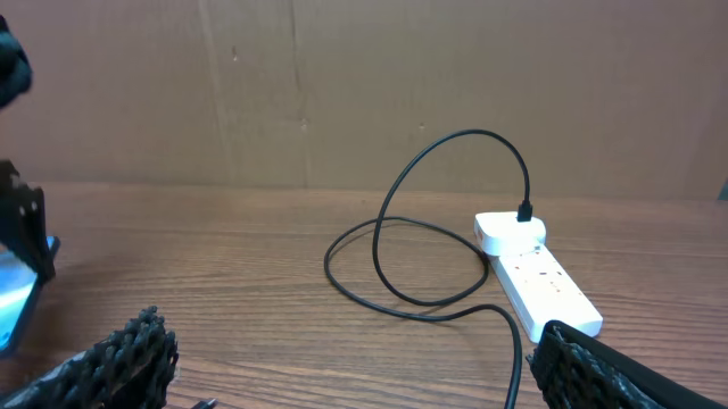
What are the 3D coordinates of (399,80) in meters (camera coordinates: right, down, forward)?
(0.059, -0.186, 0.556)

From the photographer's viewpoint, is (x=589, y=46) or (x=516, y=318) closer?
(x=516, y=318)

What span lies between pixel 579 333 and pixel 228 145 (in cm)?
63.3

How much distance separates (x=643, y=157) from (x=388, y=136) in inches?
15.43

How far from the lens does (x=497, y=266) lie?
1.346ft

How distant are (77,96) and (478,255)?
0.704 meters

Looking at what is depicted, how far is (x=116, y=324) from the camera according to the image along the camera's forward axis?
1.178 ft

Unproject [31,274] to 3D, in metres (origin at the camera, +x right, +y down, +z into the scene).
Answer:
(-0.266, 0.058, 0.295)

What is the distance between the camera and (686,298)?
0.376m

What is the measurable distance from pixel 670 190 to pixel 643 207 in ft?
0.220

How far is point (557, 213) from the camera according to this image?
0.549 m

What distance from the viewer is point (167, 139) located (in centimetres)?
64.5

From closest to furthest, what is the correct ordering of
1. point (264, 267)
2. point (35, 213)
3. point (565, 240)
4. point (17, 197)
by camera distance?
point (17, 197)
point (35, 213)
point (264, 267)
point (565, 240)

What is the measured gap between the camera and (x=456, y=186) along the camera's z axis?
619 mm

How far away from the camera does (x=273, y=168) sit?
25.35 inches

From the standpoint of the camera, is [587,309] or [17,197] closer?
[17,197]

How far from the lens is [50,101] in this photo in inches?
25.36

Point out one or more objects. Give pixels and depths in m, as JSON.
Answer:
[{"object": "socket", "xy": [540, 278], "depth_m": 0.367}, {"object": "brown cardboard wall", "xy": [364, 92], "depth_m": 0.570}]
